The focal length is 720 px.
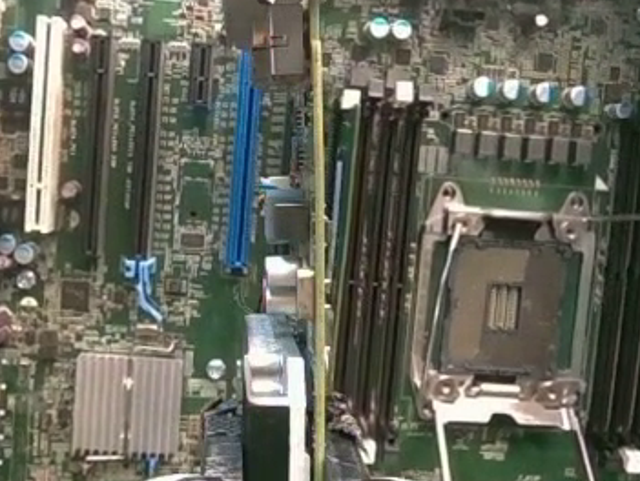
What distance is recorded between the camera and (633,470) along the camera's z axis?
0.318 m

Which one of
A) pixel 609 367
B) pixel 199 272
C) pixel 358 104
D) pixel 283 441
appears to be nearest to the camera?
pixel 283 441

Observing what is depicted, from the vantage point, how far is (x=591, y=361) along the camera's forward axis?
33.0 centimetres

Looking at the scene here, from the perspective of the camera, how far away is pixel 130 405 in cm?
29.8

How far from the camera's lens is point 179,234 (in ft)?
0.979

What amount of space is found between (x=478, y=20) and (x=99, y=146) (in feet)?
0.535

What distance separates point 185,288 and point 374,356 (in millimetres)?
86

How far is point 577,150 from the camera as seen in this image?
31.2 centimetres

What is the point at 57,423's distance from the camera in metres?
0.299

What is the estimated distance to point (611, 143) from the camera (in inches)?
12.60

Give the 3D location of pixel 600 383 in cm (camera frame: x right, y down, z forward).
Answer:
(12.0, 6.2, 32.6)

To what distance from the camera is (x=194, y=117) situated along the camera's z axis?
0.294 metres

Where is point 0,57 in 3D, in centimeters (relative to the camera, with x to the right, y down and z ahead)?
(-13.0, -7.5, 27.9)

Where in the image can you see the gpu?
(278,378)

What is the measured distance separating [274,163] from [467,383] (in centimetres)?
12.7

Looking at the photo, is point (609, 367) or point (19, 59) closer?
point (19, 59)

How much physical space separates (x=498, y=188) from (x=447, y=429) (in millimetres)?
107

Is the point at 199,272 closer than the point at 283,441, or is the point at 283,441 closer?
the point at 283,441
